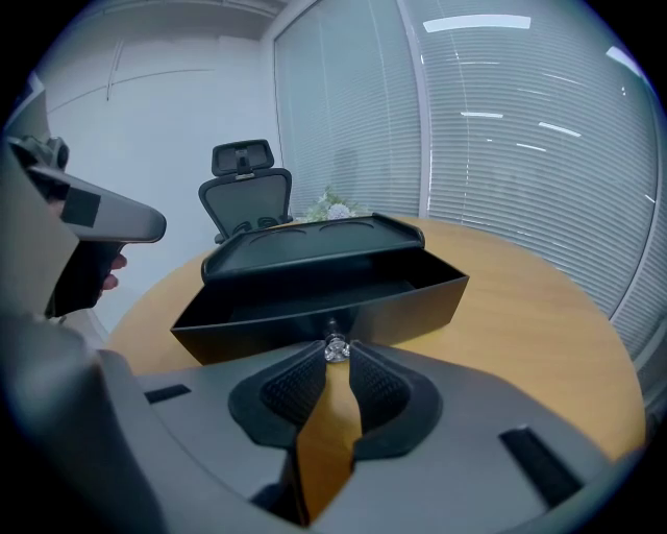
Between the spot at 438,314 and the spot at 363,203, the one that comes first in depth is the spot at 438,314.
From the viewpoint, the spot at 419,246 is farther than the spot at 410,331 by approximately 2.4 centimetres.
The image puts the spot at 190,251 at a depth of 91.3 centimetres.
